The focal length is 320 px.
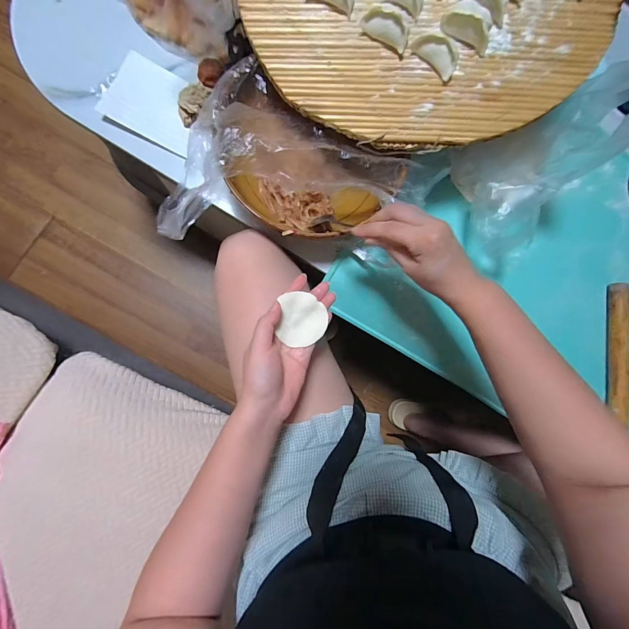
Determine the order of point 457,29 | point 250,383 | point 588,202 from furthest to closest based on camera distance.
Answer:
1. point 588,202
2. point 457,29
3. point 250,383

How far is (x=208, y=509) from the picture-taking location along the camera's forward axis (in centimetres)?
30.2

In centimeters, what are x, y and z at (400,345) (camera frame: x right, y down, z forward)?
(13.4, 4.8, 49.8)

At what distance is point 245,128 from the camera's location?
0.339 metres

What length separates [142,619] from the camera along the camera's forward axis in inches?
11.32

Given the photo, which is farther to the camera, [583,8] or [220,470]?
[583,8]

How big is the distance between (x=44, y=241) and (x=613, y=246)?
1.221 metres

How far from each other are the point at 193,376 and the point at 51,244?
0.494 meters

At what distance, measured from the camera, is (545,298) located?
0.531 metres

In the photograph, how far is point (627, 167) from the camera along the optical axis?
53.9cm

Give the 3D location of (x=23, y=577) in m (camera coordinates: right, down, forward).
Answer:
(-0.364, 0.328, 0.400)

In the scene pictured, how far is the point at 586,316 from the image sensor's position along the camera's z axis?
1.748 feet

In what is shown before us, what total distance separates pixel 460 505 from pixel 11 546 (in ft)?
1.773

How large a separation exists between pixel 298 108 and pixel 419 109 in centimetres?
14.2

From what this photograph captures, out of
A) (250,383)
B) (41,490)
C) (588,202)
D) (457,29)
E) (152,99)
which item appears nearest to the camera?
(250,383)

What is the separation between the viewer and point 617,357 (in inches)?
19.82

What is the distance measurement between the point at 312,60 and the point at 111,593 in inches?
27.74

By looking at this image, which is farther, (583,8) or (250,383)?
(583,8)

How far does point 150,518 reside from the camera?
41.9 centimetres

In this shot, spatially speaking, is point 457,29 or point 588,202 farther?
point 588,202

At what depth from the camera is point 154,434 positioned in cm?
43.3

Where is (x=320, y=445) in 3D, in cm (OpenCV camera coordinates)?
(0.7, 16.6, 40.7)

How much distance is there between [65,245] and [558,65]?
1.040 meters
